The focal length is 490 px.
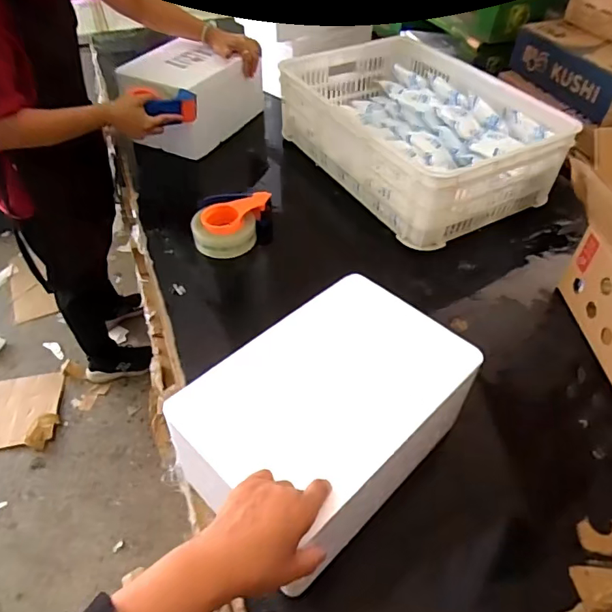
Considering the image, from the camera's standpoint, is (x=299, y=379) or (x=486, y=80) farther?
(x=486, y=80)

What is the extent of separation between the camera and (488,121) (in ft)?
3.602

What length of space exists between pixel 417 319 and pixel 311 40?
3.285 feet

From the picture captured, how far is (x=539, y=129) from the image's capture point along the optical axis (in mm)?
989

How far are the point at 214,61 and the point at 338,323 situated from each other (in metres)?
0.869

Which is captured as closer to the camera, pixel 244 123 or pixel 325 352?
pixel 325 352

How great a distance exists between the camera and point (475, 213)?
38.75 inches

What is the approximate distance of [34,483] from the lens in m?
1.466

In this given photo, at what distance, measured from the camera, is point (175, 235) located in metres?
1.033

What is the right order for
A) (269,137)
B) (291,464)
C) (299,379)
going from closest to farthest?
(291,464) < (299,379) < (269,137)

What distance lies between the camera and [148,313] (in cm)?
105.1

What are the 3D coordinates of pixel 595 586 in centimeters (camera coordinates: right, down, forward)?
(34.1, 33.0, 57.9)

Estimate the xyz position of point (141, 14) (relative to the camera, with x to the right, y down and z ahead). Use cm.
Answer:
(-39.5, -70.1, 118.2)

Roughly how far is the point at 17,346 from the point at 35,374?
0.181 metres

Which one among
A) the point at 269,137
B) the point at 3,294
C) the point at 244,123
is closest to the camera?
the point at 244,123

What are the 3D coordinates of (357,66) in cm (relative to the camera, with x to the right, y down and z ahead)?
(13.5, -62.5, 128.0)

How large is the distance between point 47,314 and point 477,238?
1.557 m

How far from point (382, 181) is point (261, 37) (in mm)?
722

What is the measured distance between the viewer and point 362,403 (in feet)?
1.904

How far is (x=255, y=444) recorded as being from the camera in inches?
20.97

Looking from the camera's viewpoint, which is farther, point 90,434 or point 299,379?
point 90,434

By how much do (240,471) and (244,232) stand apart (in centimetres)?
56.9

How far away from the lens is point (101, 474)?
4.862 ft
